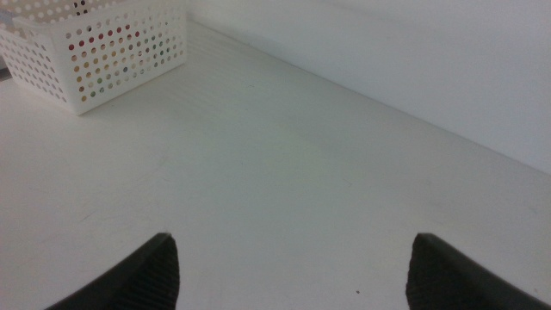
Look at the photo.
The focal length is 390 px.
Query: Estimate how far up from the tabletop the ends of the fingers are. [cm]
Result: 23.3
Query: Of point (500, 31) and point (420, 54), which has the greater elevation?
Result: point (500, 31)
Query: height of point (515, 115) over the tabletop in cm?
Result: 6.3
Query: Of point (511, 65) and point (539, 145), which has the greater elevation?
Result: point (511, 65)
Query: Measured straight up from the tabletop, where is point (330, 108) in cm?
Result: 0.0
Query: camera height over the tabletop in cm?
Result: 33.3
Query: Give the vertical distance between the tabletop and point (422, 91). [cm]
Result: 4.9
